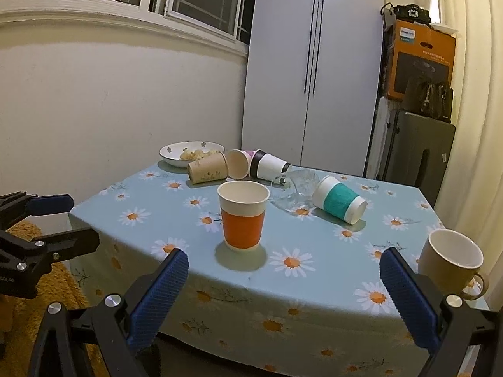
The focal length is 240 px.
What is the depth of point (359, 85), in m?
1.570
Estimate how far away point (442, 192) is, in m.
1.184
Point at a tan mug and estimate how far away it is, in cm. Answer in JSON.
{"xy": [451, 264], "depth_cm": 23.9}
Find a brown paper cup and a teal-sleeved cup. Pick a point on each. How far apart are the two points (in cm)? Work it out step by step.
Brown paper cup: pixel (207, 167), depth ~ 53.7 cm
Teal-sleeved cup: pixel (340, 200), depth ~ 43.6 cm
Difference in the image plane ~ 28.9 cm
Depth difference = 53.7 - 43.6 = 10.1 cm
Distance = sqrt(difference in the image plane**2 + depth difference**2) = sqrt(28.9**2 + 10.1**2) = 30.6 cm
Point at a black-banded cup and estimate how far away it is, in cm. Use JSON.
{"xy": [269, 165], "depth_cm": 57.6}
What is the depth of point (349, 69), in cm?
154.4
